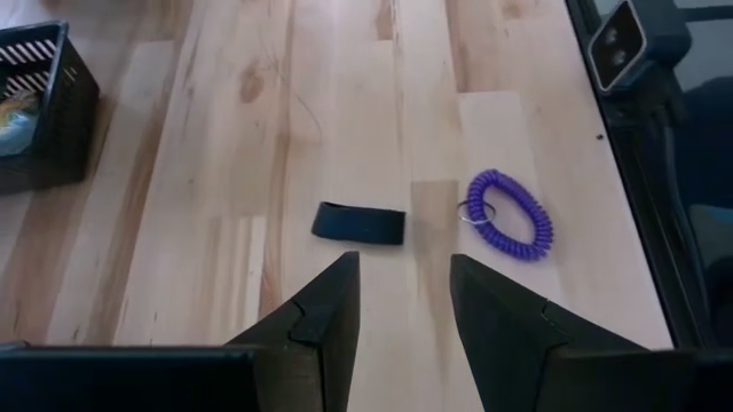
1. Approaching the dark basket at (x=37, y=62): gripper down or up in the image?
Up.
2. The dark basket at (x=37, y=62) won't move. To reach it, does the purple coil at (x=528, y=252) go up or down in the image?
Up.
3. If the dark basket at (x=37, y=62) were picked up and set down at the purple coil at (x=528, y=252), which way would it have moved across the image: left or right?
Right.
